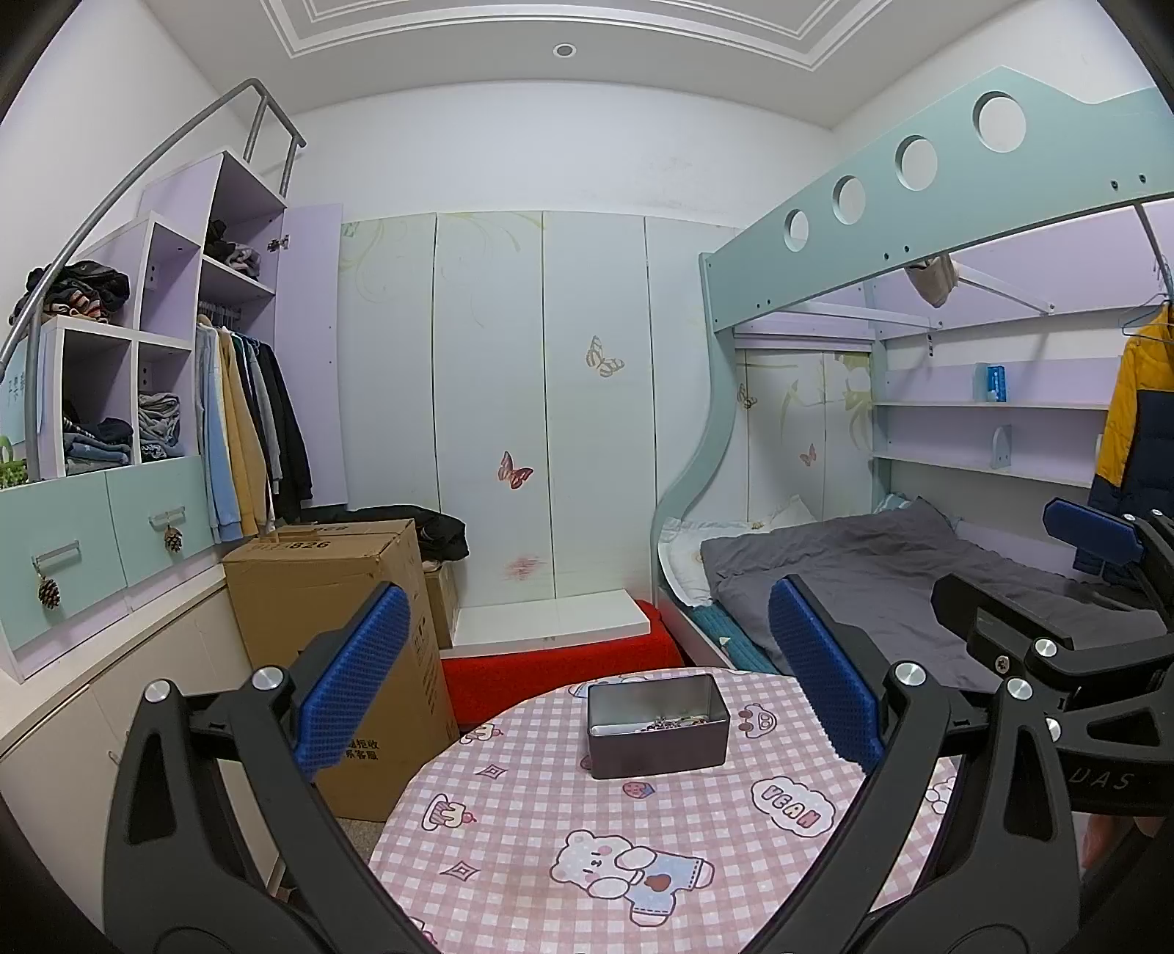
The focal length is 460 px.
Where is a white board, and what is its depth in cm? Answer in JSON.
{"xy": [601, 435], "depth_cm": 161.2}
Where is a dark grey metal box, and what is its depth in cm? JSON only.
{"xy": [637, 710], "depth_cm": 46.7}
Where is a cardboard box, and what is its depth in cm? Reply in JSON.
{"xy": [442, 584], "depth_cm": 126.2}
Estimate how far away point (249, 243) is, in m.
1.197
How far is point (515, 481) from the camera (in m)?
1.571
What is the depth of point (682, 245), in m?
1.617
